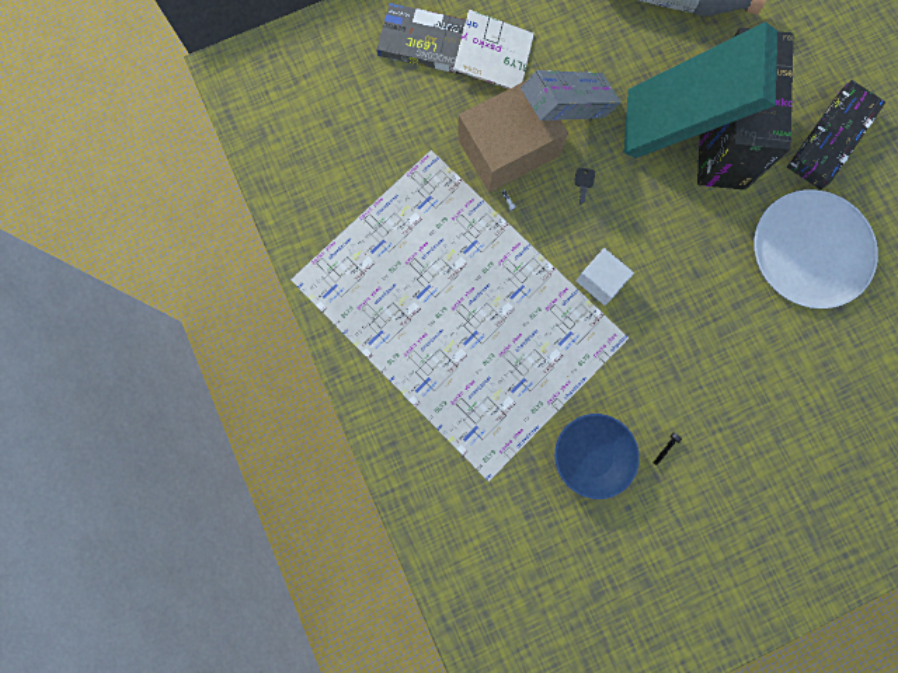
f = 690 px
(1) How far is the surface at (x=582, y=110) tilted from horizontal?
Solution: 89 deg
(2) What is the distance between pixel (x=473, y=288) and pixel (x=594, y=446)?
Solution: 0.207 m
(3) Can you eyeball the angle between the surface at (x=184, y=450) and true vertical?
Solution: 0 deg
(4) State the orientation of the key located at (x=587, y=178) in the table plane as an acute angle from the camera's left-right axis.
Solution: 80 deg
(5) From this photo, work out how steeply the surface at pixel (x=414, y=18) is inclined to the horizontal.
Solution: 0 deg
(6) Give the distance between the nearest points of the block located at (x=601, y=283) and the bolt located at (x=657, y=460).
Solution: 0.148 m
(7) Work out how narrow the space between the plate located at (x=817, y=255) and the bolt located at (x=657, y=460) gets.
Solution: 0.187 m
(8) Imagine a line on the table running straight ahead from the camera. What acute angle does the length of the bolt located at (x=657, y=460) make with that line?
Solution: 40 deg
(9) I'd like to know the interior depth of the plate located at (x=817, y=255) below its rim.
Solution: 0.007 m
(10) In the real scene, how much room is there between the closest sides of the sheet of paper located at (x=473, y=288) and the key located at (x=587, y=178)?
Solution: 0.071 m
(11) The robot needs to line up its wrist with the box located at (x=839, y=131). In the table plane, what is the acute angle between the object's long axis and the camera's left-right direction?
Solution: 53 deg
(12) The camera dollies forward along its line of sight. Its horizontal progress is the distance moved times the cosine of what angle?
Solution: 80 deg
